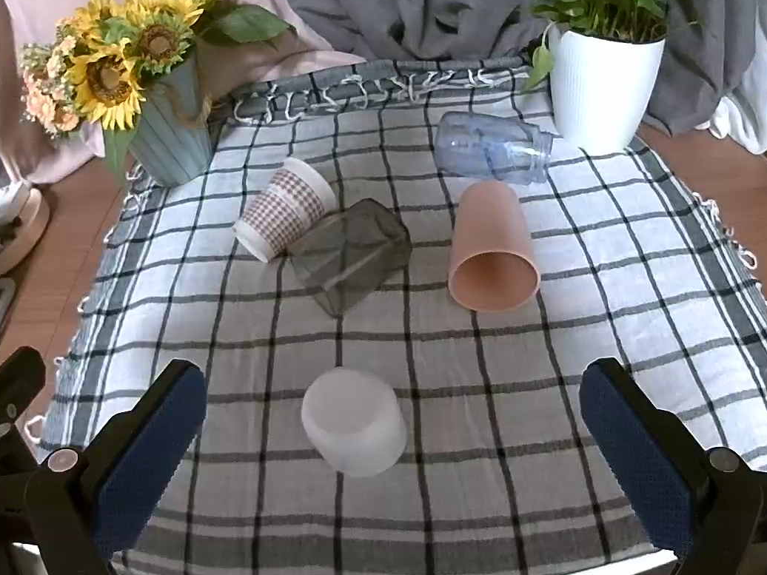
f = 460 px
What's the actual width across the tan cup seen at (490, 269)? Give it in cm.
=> About 6.5 centimetres.
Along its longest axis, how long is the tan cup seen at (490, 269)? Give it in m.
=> About 0.118 metres.
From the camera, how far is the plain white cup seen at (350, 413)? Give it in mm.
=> About 271 millimetres.
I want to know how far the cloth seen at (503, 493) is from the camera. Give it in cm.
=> About 27.4 centimetres.
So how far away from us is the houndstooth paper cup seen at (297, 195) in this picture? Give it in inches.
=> About 17.3 inches.
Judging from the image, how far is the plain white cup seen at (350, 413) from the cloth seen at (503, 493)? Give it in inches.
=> About 4.9 inches.
